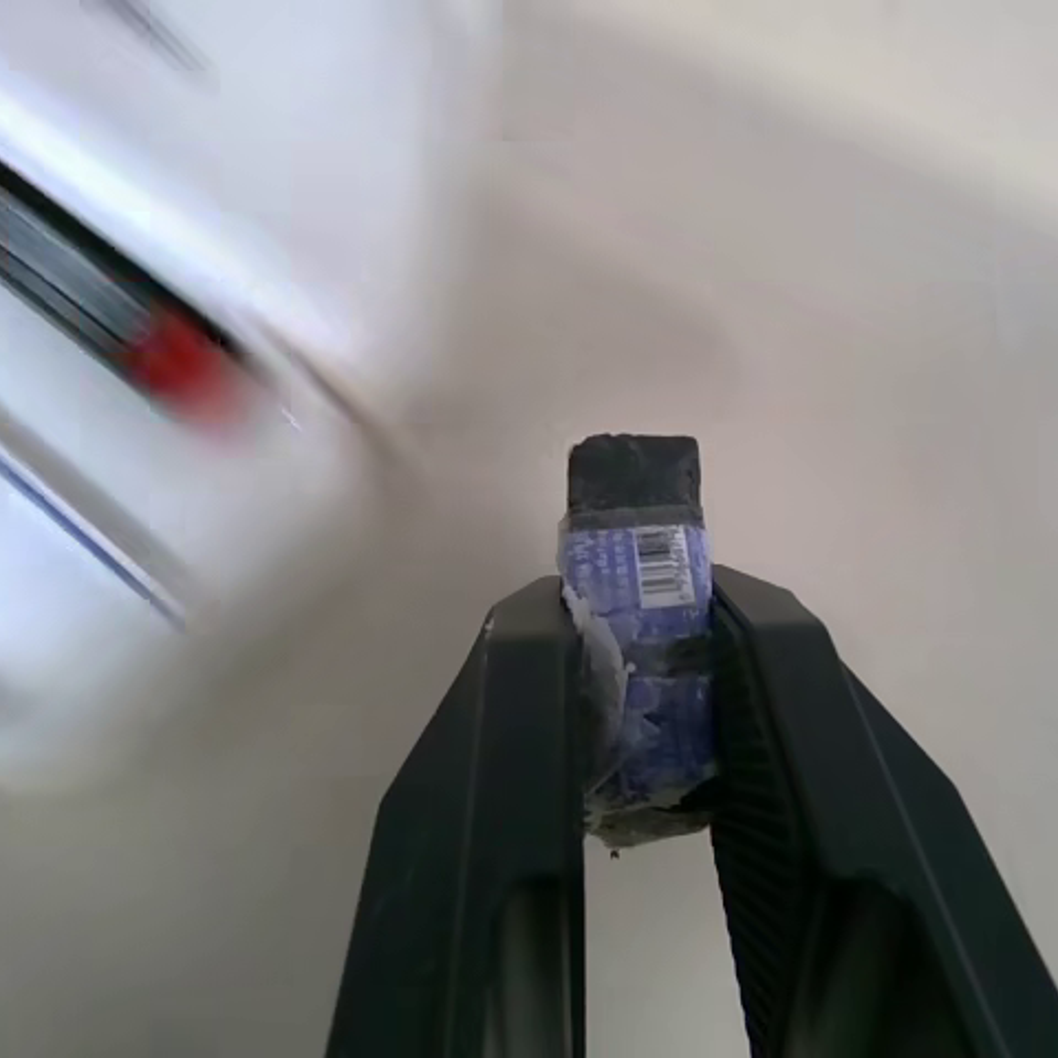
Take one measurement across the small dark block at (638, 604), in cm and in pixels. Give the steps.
True span ≈ 4.3 cm
Edge pixels: (621, 435), (662, 838)
Span in pixels = √((662 - 621)² + (838 - 435)²) = 405 px
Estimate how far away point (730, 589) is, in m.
0.086
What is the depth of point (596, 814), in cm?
8.2
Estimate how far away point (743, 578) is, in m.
0.090
